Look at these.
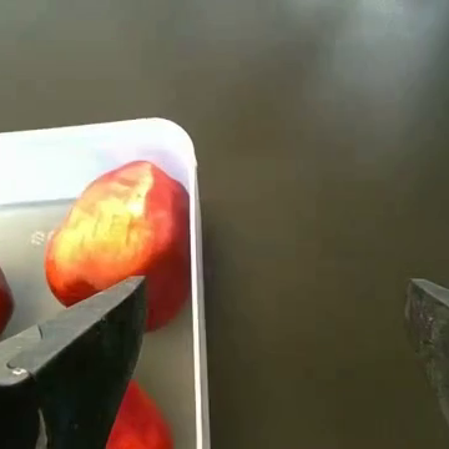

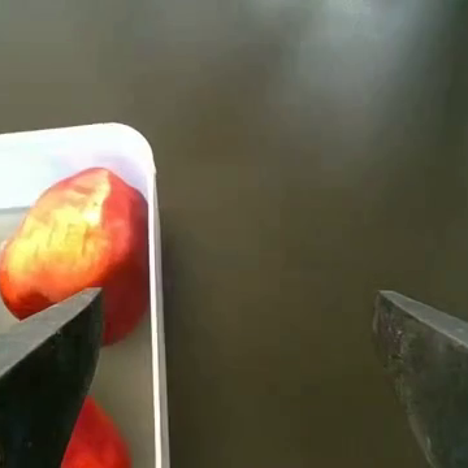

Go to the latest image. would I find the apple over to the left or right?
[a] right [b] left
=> [b] left
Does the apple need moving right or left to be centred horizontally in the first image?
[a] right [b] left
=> [a] right
